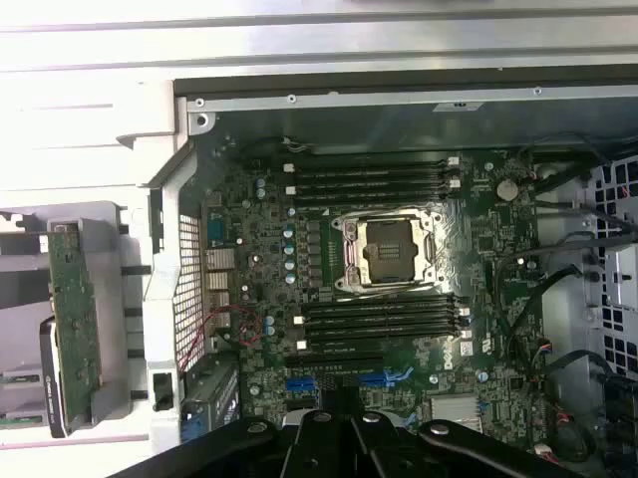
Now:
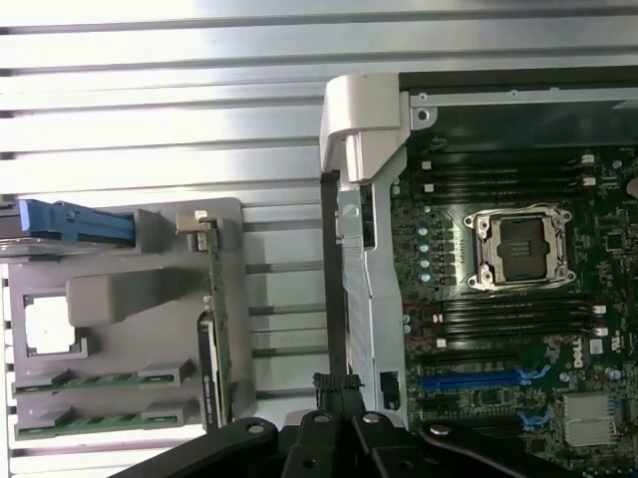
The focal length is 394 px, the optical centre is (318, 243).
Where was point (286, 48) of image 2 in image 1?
[163, 51]
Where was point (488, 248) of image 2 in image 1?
[355, 250]
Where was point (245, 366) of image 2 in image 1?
[119, 366]
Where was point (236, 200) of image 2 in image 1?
[111, 203]
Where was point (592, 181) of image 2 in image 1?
[457, 183]
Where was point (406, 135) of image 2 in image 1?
[183, 141]
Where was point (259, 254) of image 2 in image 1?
[135, 255]
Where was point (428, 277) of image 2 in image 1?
[292, 279]
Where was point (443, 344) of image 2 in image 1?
[303, 345]
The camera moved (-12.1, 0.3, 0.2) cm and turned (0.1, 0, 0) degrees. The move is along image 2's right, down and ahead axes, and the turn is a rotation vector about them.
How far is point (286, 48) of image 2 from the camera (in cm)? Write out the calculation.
Same point in image 1: (163, 51)
Lens distortion: small
Corrected for the turn = (163, 51) rotated by (-0.1, 0, 0) degrees = (163, 52)
Parallax in x = 163 - 286 = -123 px
Pixels from centre = 163 - 318 = -155 px
Depth = (focal length × move right - pixels from centre × move ahead) / parallax = (394 × (-12.1) - (-155) × 0.2) / (-123) = (-4767.4 - (-31)) / (-123) = -4736.4 / (-123) = 38.5 cm
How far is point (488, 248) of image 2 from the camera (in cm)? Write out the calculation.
Same point in image 1: (355, 250)
Lens distortion: small
Corrected for the turn = (355, 250) rotated by (-0.1, 0, 0) degrees = (355, 251)
Parallax in x = 355 - 488 = -133 px
Pixels from centre = 355 - 318 = 37 px
Depth = (focal length × move right - pixels from centre × move ahead) / parallax = (394 × (-12.1) - 37 × 0.2) / (-133) = (-4767.4 - 7.4) / (-133) = -4774.8 / (-133) = 35.9 cm
